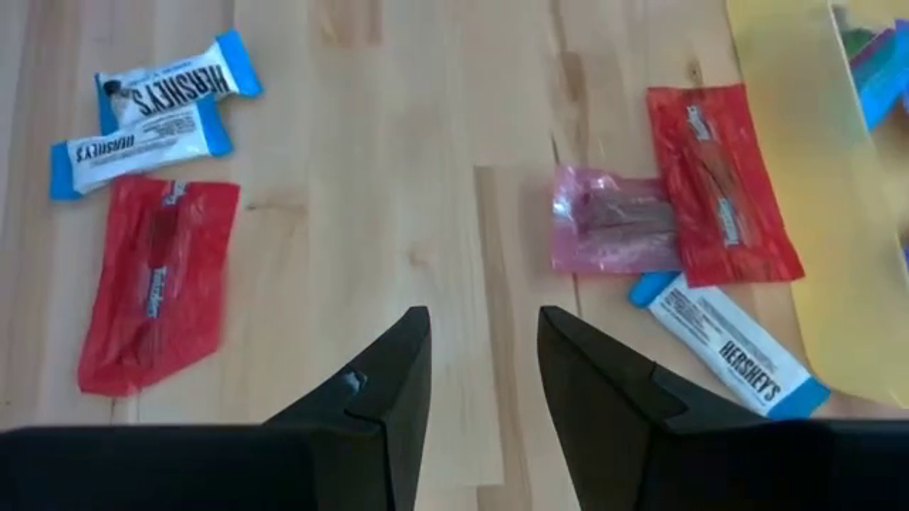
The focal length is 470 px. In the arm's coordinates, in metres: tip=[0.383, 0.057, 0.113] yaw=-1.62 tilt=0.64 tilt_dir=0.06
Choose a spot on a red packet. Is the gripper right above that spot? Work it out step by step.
Red packet: at (154, 281)
Spot straight below the gripper: (495, 359)
Gap right in the picture: about -0.165 m
Gap up in the picture: about 0.036 m
Picture right, in the arm's axes = (cos(yaw), sin(yaw)) = (cos(-1.62), sin(-1.62)) = (-0.049, -0.999)
Picture up, in the arm's axes = (-sin(yaw), cos(yaw)) = (0.999, -0.049)
Move = gap right * picture right + gap up * picture up = -0.165 * (-0.049, -0.999) + 0.036 * (0.999, -0.049) = (0.044, 0.163) m
Goal = tip + move = (0.383, 0.057) + (0.044, 0.163) = (0.427, 0.220) m
Distance to move = sqrt(0.044^2 + 0.163^2) = 0.169 m
Lined up (within 0.02 m)? 0.169 >= 0.02, so no
